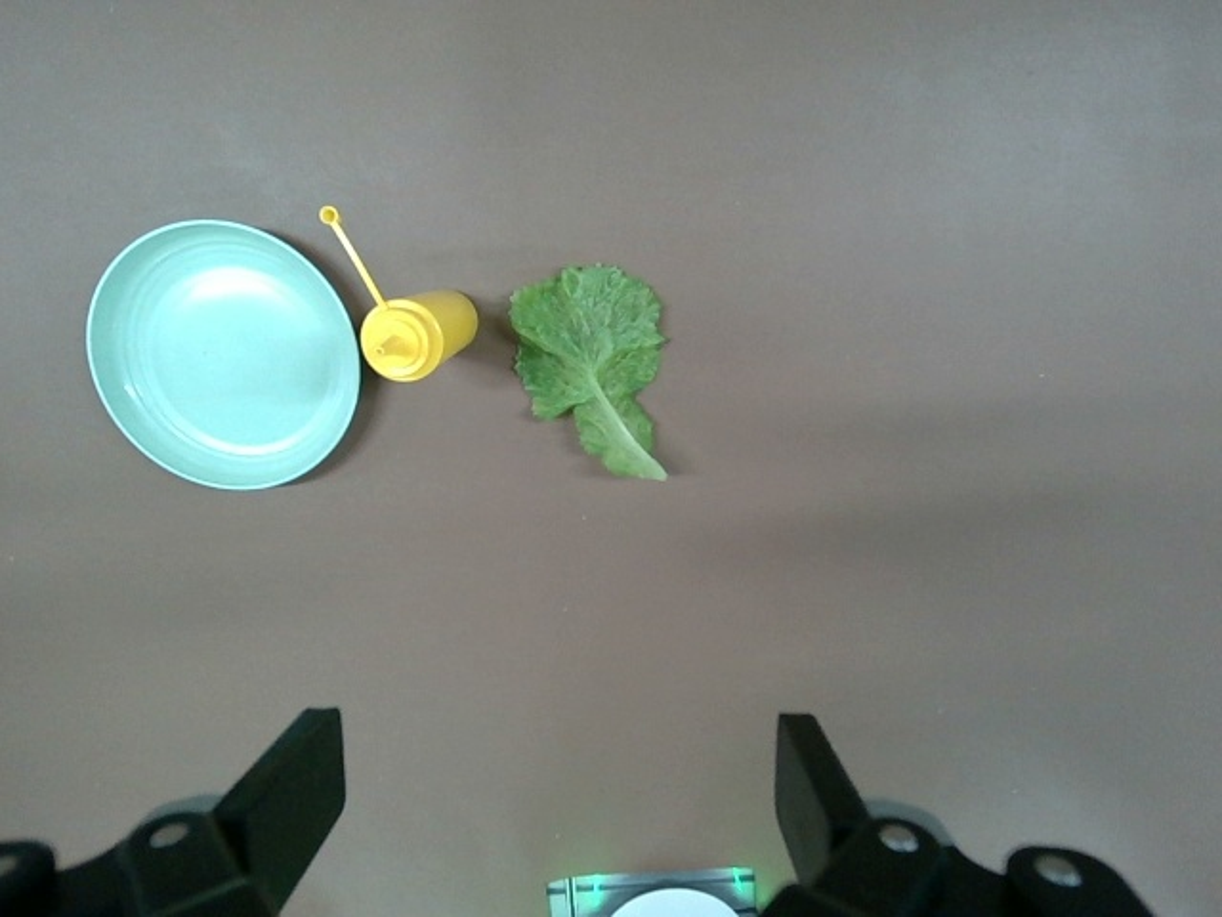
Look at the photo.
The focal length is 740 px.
The mint green plate @ (218,335) is approximately 20 cm in width.
The depth of the leaf @ (592,342) is 55 cm.
Measured in 3D, the distance from the leaf @ (592,342) to the mint green plate @ (218,335) is 28 cm.
